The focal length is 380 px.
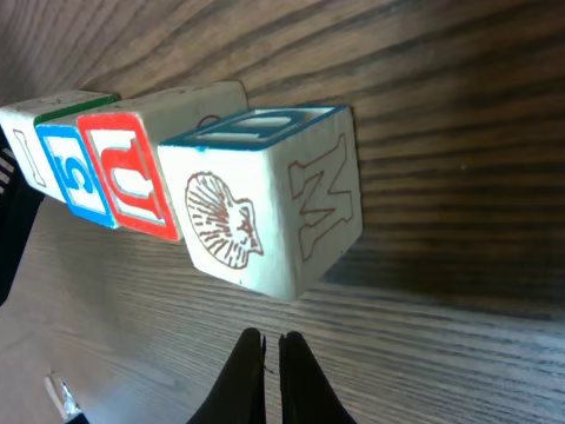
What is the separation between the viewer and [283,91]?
88 millimetres

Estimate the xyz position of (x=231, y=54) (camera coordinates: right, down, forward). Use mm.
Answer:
(-12, -38, 93)

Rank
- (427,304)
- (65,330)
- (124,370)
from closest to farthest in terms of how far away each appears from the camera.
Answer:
(427,304)
(124,370)
(65,330)

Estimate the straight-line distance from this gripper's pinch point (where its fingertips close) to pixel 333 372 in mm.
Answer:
40

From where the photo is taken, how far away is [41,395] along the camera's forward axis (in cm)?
57.5

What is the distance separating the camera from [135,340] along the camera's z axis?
248 mm

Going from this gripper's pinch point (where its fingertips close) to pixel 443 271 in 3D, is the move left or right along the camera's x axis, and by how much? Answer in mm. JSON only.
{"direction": "right", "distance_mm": 35}

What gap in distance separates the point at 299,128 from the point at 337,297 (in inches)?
2.24

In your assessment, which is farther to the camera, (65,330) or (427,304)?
(65,330)

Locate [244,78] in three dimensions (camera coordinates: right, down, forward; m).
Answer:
(-0.009, -0.033, 0.094)

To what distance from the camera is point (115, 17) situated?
0.114 metres

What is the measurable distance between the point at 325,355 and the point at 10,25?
0.604 feet

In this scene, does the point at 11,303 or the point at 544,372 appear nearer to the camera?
the point at 544,372

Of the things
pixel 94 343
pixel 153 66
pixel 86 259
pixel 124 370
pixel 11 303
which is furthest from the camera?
pixel 11 303

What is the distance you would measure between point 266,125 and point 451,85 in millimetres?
34

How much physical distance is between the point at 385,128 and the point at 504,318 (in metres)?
0.047

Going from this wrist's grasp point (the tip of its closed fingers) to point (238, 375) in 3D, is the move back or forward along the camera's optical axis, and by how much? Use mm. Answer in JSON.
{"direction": "back", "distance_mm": 26}

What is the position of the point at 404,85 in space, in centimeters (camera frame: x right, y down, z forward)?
(2.3, -2.4, 7.1)

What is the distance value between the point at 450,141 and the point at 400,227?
0.023 metres

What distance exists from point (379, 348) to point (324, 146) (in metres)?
0.064

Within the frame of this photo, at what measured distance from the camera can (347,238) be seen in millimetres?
85

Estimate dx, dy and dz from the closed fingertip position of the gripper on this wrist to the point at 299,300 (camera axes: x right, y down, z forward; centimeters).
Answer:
(0.5, -0.7, 2.5)

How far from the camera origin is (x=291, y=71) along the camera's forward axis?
0.277 ft

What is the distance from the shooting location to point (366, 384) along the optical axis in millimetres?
118

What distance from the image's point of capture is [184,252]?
6.04 inches

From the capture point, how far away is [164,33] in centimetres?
10.4

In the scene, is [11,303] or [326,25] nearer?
[326,25]
